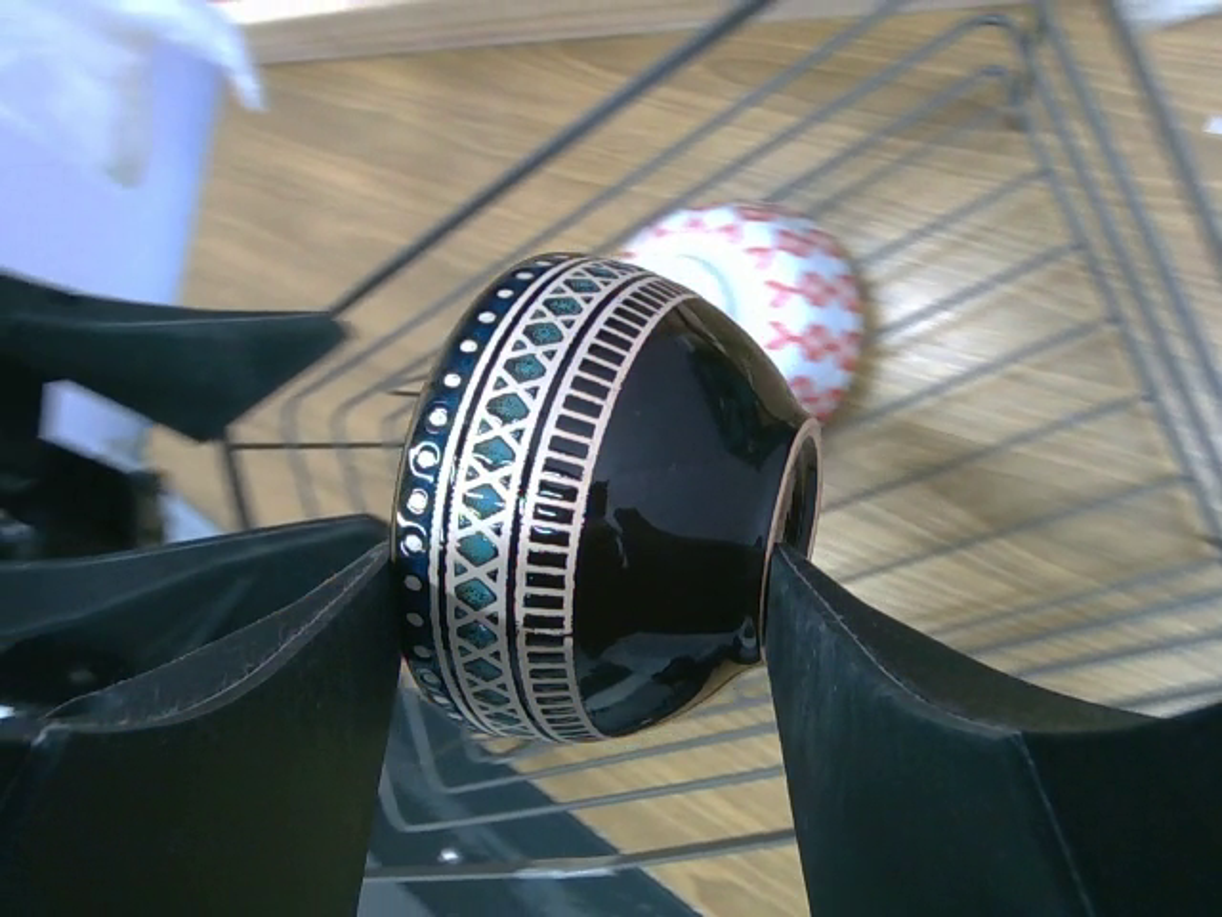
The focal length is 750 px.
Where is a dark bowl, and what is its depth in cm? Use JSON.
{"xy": [608, 467], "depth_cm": 12.5}
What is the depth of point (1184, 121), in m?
0.27
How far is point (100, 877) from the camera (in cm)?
6.2
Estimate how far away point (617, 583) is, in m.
0.13
